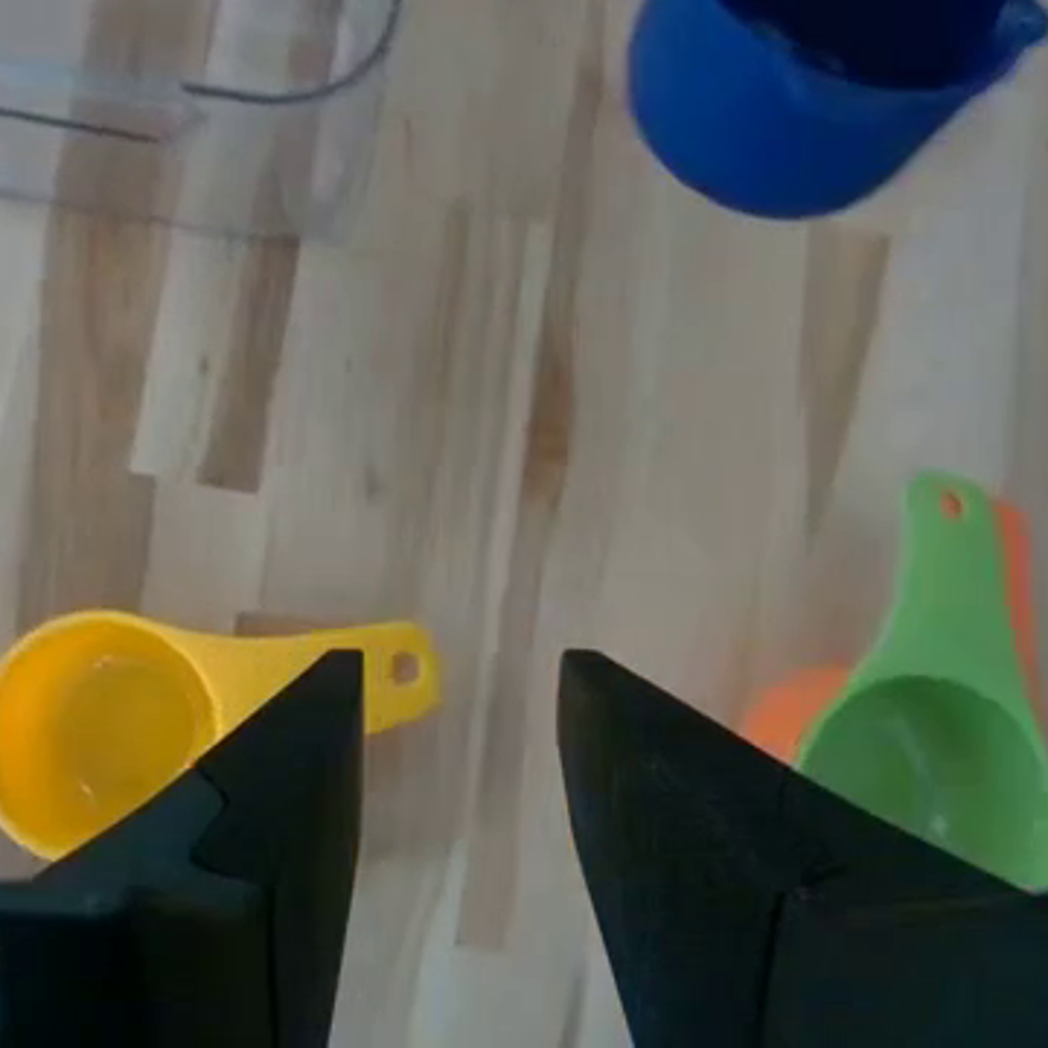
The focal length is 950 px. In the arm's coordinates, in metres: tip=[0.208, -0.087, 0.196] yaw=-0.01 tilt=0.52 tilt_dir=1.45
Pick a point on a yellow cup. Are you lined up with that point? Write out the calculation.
Yellow cup: at (120, 694)
Where the gripper would land: (380, 691)
Error right in the image ≈ -0.084 m
Error up in the image ≈ -0.001 m
Image right, in the arm's axes = (cos(yaw), sin(yaw)) = (cos(-0.01), sin(-0.01)) = (1.000, -0.010)
Image up, in the arm's axes = (-sin(yaw), cos(yaw)) = (0.010, 1.000)
Move = error right * image right + error up * image up = -0.084 * (1.000, -0.010) + (-0.001) * (0.010, 1.000) = (-0.084, 0.000) m
Target = tip + move = (0.208, -0.087) + (-0.084, 0.000) = (0.124, -0.087) m
Distance to move = sqrt((-0.084)^2 + 0.000^2) = 0.084 m
Lined up (within 0.02 m)? 0.084 >= 0.02, so no
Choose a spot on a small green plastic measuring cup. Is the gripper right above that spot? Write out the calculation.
Small green plastic measuring cup: at (927, 746)
Where the gripper would land: (380, 691)
Error right in the image ≈ 0.173 m
Error up in the image ≈ -0.017 m
Image right, in the arm's axes = (cos(yaw), sin(yaw)) = (cos(-0.01), sin(-0.01)) = (1.000, -0.010)
Image up, in the arm's axes = (-sin(yaw), cos(yaw)) = (0.010, 1.000)
Move = error right * image right + error up * image up = 0.173 * (1.000, -0.010) + (-0.017) * (0.010, 1.000) = (0.173, -0.019) m
Target = tip + move = (0.208, -0.087) + (0.173, -0.019) = (0.381, -0.106) m
Distance to move = sqrt(0.173^2 + (-0.019)^2) = 0.174 m
Lined up (within 0.02 m)? 0.174 >= 0.02, so no
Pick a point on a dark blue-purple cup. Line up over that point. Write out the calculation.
Dark blue-purple cup: at (793, 91)
Where the gripper would land: (380, 691)
Error right in the image ≈ 0.069 m
Error up in the image ≈ 0.112 m
Image right, in the arm's axes = (cos(yaw), sin(yaw)) = (cos(-0.01), sin(-0.01)) = (1.000, -0.010)
Image up, in the arm's axes = (-sin(yaw), cos(yaw)) = (0.010, 1.000)
Move = error right * image right + error up * image up = 0.069 * (1.000, -0.010) + 0.112 * (0.010, 1.000) = (0.070, 0.111) m
Target = tip + move = (0.208, -0.087) + (0.070, 0.111) = (0.278, 0.024) m
Distance to move = sqrt(0.070^2 + 0.111^2) = 0.131 m
Lined up before moving (within 0.02 m)? 0.131 >= 0.02, so no
